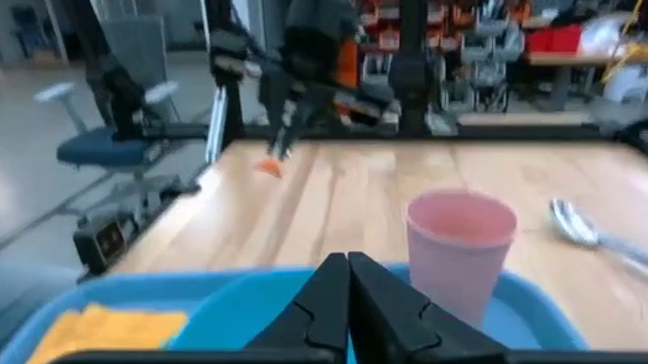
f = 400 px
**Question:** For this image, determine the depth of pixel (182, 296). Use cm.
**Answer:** 38.1 cm

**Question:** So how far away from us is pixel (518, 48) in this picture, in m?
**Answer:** 2.100 m

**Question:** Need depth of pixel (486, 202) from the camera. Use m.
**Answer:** 0.327 m

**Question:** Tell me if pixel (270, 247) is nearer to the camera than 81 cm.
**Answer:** yes

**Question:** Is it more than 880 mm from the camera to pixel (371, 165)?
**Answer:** no

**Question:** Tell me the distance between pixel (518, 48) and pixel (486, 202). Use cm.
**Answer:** 208.6 cm

